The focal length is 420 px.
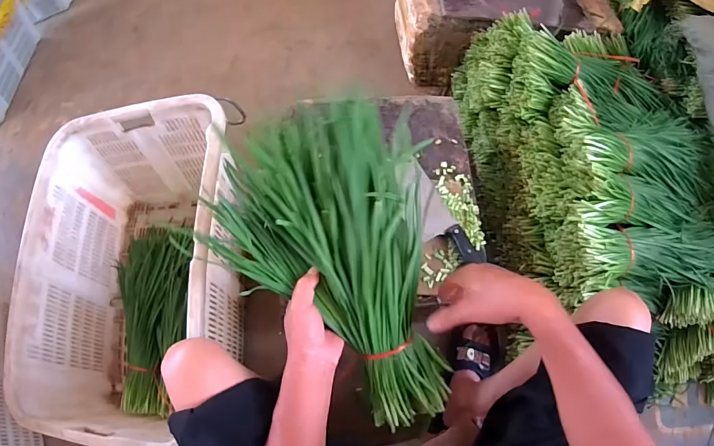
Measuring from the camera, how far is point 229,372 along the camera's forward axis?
1.613ft

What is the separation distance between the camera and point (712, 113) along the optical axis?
719 millimetres

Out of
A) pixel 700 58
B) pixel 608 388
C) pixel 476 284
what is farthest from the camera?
pixel 700 58

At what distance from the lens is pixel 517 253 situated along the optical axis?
0.850 m

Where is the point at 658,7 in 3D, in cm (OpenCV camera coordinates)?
(82.9, -62.4, 84.9)

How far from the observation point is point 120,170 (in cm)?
97.5

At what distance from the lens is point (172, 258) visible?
910 mm

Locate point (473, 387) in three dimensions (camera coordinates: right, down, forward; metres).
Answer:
(0.226, 0.321, 0.762)

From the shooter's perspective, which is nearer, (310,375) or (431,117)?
(310,375)

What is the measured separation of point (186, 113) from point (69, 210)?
0.389 metres

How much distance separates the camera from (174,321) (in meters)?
0.878

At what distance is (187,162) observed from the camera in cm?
96.3

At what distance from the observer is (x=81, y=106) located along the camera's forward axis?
1.308 metres

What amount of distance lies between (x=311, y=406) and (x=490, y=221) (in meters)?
0.700

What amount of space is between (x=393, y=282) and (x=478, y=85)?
62.6 centimetres

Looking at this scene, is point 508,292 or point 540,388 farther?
point 540,388

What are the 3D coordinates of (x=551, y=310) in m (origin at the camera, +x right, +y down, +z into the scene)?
(0.209, 0.093, 0.413)

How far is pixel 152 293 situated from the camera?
897mm

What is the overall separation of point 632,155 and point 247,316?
2.966ft

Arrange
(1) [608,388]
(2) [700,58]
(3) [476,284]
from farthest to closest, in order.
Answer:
1. (2) [700,58]
2. (3) [476,284]
3. (1) [608,388]

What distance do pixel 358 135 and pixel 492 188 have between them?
616 mm

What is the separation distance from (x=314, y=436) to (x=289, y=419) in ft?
0.124
